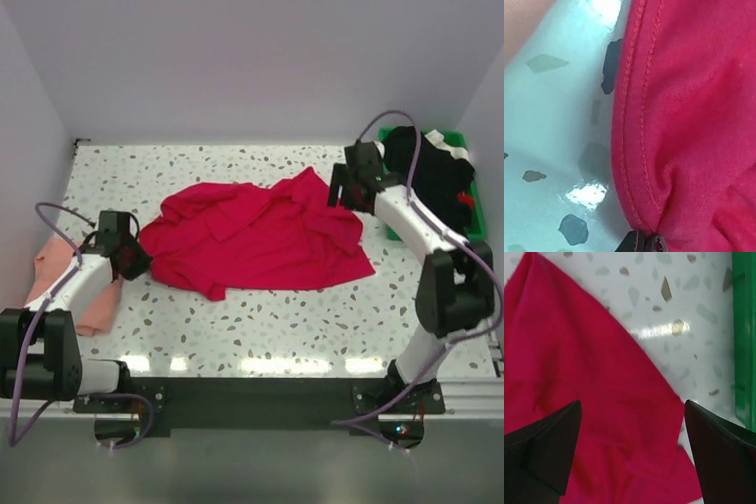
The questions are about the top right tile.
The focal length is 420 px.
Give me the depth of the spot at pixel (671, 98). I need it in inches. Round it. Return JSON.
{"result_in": 7}
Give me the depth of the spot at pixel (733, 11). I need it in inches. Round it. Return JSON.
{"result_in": 7}
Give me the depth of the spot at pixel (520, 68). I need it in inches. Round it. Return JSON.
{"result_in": 6}
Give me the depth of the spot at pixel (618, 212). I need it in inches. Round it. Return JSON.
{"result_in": 7}
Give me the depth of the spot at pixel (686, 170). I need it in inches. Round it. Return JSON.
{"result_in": 7}
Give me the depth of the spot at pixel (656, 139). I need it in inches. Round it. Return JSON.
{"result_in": 7}
